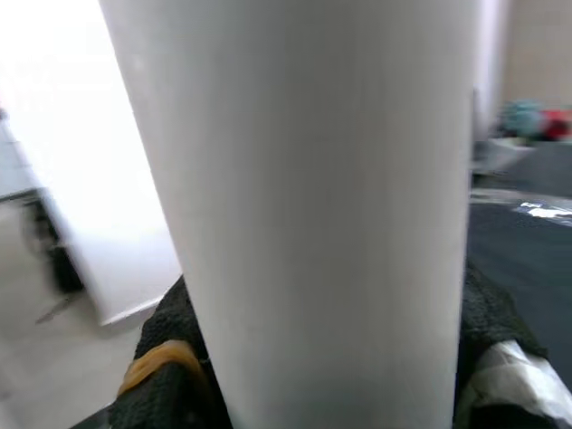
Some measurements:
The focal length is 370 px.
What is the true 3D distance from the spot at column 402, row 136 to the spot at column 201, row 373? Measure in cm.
Just about 4.8 centimetres.
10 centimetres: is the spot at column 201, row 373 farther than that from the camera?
No.
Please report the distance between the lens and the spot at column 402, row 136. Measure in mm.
I'd say 46 millimetres.
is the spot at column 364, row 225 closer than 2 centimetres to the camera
No.
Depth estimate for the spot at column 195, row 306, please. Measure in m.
Estimated at 0.060 metres.
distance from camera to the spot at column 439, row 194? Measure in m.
0.050 metres from the camera.
